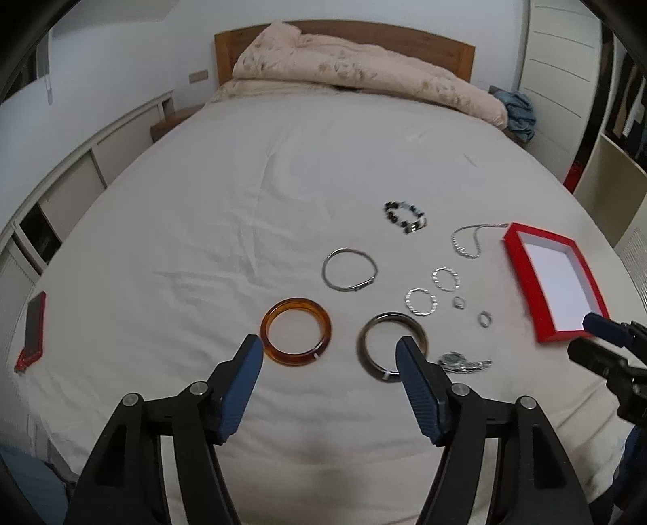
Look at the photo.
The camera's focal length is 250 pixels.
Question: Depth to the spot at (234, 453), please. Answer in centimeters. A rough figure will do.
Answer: 18 centimetres

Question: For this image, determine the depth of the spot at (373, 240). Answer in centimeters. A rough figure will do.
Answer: 35 centimetres

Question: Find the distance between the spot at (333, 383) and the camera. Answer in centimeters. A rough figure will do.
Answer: 23 centimetres

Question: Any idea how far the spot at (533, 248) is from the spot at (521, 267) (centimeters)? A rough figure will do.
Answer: 11 centimetres

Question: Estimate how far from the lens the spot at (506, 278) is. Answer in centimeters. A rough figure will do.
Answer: 31 centimetres

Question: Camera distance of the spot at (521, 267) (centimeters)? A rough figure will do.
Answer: 30 centimetres

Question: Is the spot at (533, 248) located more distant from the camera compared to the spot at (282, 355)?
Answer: yes

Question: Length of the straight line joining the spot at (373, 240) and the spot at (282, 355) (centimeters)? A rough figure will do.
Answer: 21 centimetres

